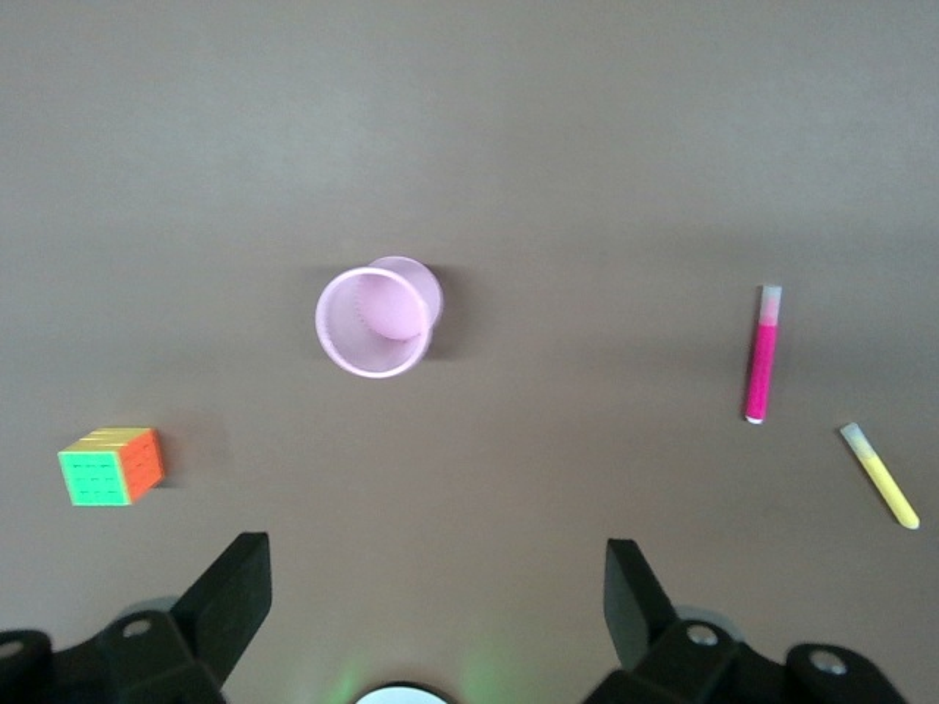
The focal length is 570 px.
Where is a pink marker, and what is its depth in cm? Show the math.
Pixel: (765, 345)
Edges: (754, 423), (772, 286)
Size in pixels = √((772 - 754)² + (423 - 286)²) = 138 px
Real size ≈ 13.0 cm
Depth = focal length · real size / size in pixels = 570 · 13.0 / 138 = 53.7 cm
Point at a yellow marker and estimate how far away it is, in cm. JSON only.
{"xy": [872, 462], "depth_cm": 54.7}
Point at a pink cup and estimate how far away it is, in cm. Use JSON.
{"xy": [379, 308], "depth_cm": 54.1}
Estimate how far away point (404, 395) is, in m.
0.571
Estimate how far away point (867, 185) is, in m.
0.481
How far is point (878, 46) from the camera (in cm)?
45.1
